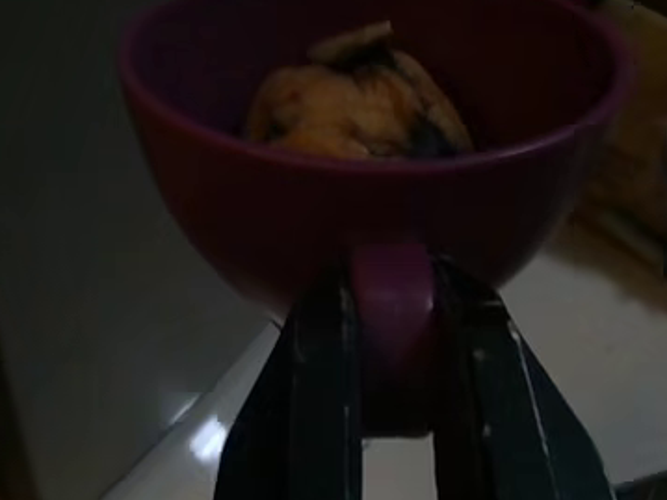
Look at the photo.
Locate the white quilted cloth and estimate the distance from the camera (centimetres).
No white quilted cloth in view, so I can't say.

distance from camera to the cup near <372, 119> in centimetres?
It's 13.4 centimetres away.

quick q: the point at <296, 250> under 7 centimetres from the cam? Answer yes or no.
No.

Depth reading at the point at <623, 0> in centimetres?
I'd estimate 91.3 centimetres.

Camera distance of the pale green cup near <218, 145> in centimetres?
The camera can't see the pale green cup from here.

